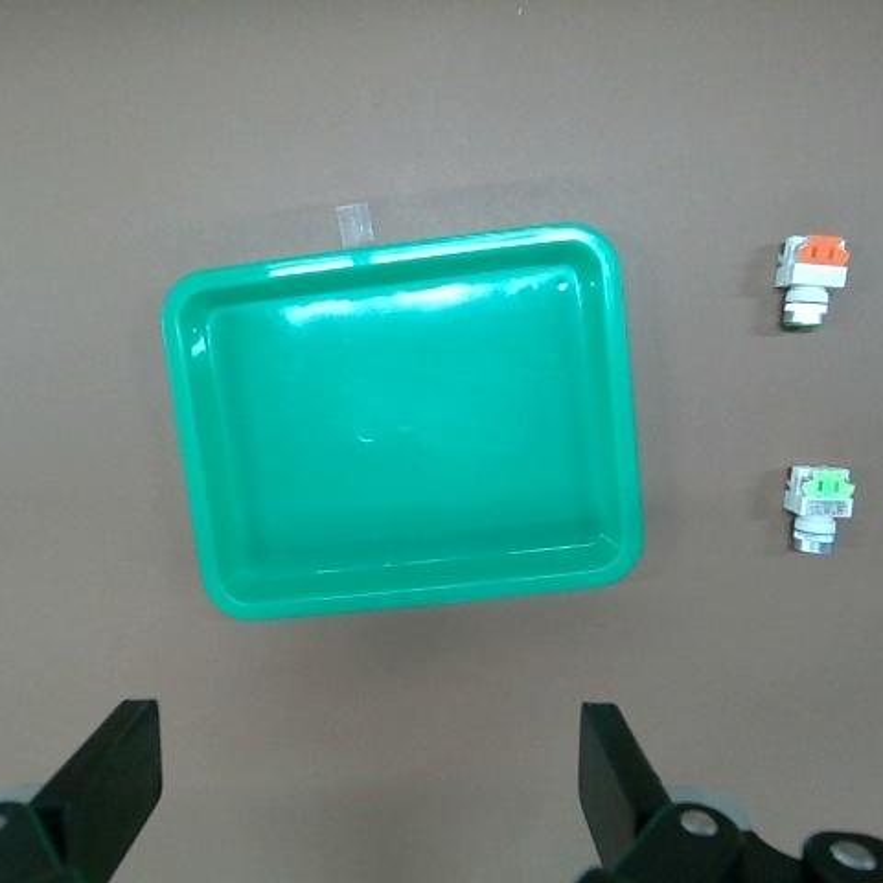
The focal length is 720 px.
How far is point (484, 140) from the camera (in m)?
0.52
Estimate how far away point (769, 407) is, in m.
0.53
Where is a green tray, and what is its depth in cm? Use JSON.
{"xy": [405, 414], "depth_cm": 54.5}
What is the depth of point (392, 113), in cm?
51.9
